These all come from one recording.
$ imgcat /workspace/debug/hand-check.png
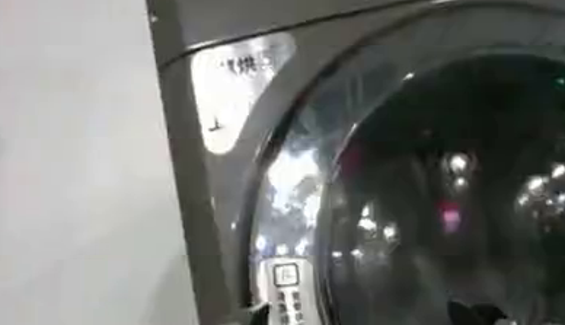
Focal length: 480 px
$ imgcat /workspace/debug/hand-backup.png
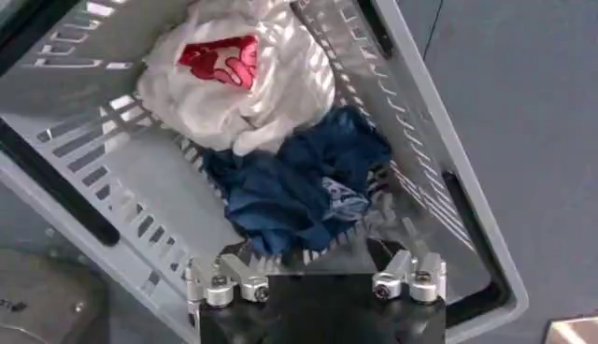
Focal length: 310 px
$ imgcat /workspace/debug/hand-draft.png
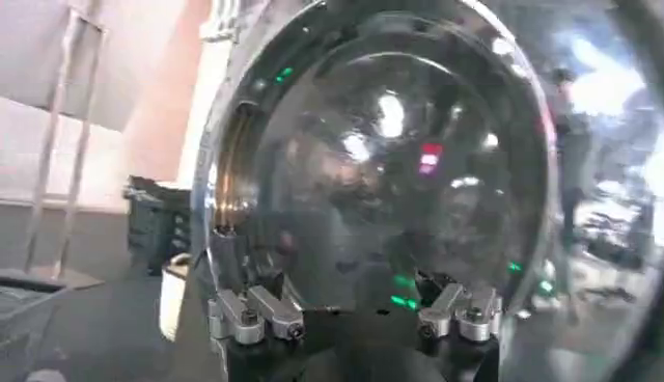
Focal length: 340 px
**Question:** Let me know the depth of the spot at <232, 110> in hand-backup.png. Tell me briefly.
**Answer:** Looks like 449 millimeters.

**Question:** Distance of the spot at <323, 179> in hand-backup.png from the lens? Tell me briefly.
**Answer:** About 506 millimeters.

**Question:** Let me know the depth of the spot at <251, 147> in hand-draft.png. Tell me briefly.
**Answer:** 497 millimeters or so.

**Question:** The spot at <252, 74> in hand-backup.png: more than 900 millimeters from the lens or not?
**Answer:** No.

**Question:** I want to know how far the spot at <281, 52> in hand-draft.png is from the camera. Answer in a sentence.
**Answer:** I'd estimate 449 millimeters.

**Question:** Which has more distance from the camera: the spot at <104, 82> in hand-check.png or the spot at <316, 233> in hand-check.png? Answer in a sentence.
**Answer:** The spot at <104, 82> in hand-check.png is further away.

